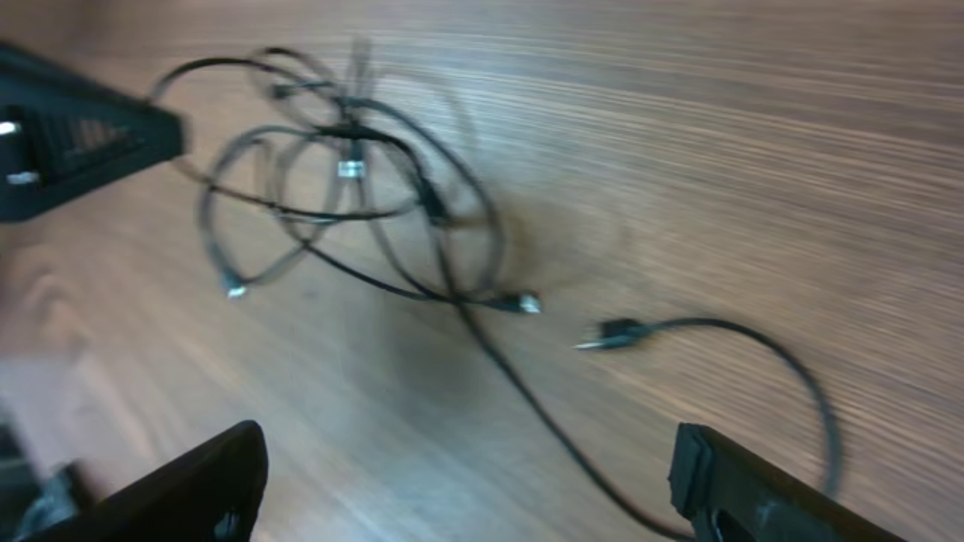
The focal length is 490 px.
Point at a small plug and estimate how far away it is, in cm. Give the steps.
Position in the image: (618, 333)
Edge pixels: (588, 338), (650, 328)
Apparent size = √((650 − 588)² + (338 − 328)²) = 63 px
Actual size ≈ 3.2 cm
Distance = focal length × actual size / apparent size = 490 × 3.2 / 63 = 24.9 cm
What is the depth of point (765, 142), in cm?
22.8
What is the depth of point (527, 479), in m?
0.267
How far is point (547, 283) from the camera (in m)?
0.277
